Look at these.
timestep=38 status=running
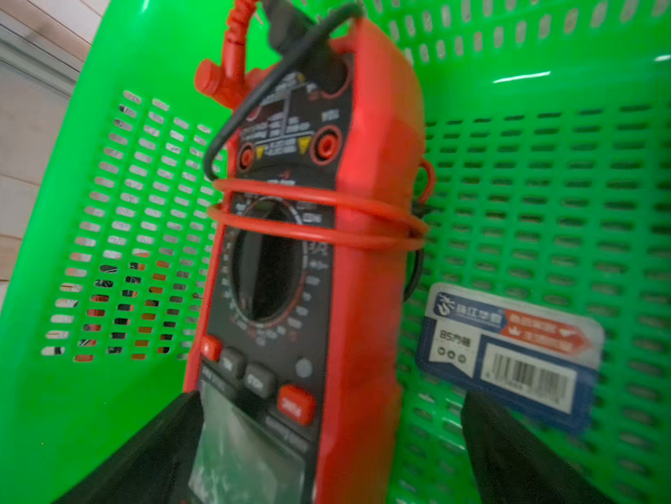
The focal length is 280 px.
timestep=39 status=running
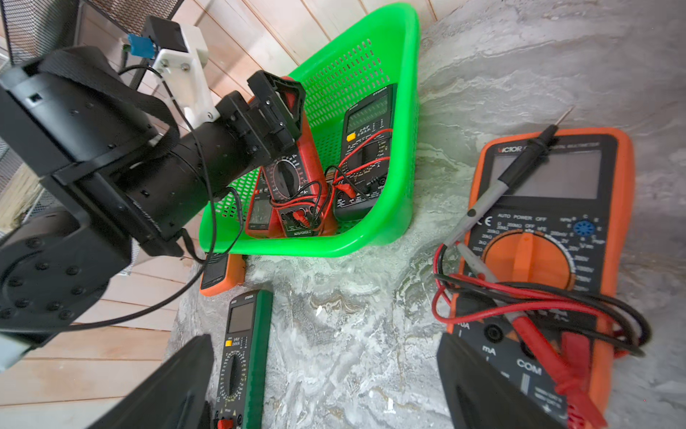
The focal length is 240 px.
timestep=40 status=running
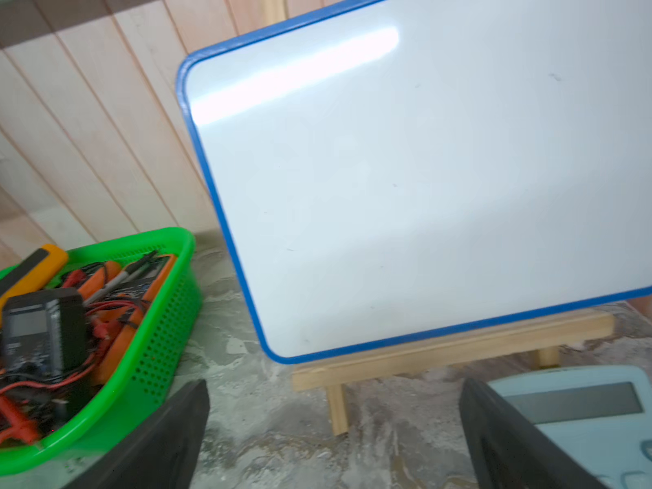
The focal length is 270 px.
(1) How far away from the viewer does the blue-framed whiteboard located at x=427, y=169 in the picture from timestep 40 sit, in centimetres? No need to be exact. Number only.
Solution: 18
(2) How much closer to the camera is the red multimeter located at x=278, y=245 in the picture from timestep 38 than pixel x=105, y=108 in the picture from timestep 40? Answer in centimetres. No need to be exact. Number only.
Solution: 32
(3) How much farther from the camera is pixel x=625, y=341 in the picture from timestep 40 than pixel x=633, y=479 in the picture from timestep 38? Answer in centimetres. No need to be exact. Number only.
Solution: 15
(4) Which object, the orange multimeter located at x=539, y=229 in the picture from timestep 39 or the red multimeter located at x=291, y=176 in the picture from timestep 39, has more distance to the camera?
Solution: red multimeter
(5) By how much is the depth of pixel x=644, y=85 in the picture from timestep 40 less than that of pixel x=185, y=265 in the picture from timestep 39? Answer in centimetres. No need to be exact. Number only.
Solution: 53
